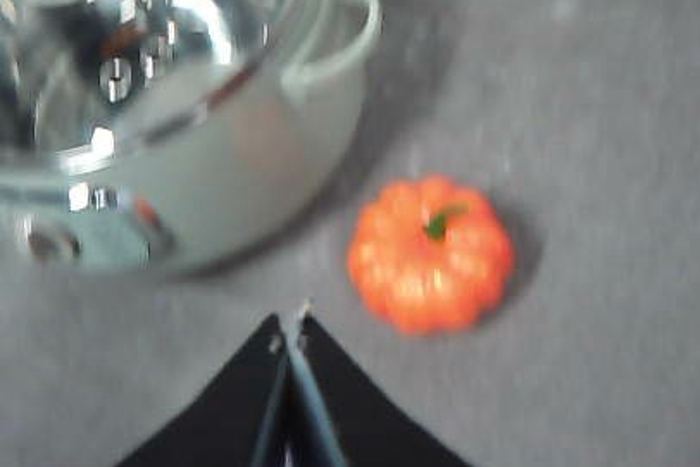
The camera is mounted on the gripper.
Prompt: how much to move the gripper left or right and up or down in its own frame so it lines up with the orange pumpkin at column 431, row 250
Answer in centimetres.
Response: right by 7.0 centimetres, down by 9.6 centimetres

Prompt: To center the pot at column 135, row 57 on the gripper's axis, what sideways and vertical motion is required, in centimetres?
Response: left by 10.7 centimetres, down by 4.2 centimetres

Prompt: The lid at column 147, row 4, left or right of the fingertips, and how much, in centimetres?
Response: left by 9.5 centimetres

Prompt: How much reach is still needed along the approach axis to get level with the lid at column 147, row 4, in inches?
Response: 16.4 inches

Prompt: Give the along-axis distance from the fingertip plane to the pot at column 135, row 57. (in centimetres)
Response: 42.3 centimetres

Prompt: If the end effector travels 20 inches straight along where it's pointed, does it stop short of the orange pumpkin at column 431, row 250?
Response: no

